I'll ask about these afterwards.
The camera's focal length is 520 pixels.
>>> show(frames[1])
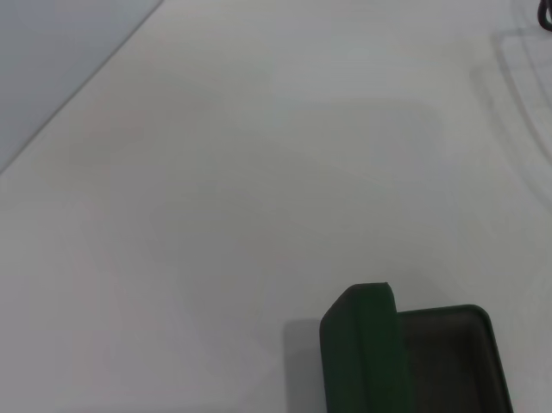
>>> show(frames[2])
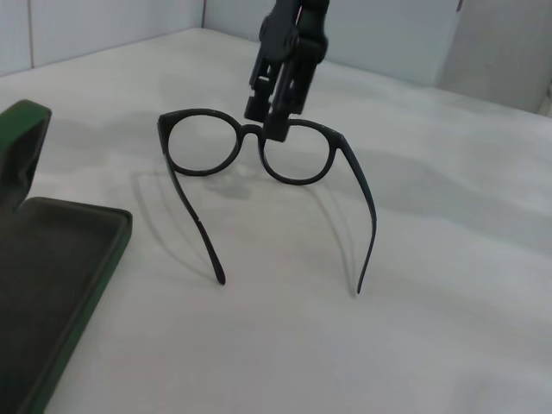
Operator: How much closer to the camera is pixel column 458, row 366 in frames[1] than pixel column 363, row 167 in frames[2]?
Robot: 0.235 metres
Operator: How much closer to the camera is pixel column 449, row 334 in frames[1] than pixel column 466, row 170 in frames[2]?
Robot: 0.265 metres
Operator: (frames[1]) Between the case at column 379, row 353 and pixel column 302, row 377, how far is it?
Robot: about 0.082 metres
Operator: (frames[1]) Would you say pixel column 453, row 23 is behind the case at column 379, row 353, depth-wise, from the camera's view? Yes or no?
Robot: yes
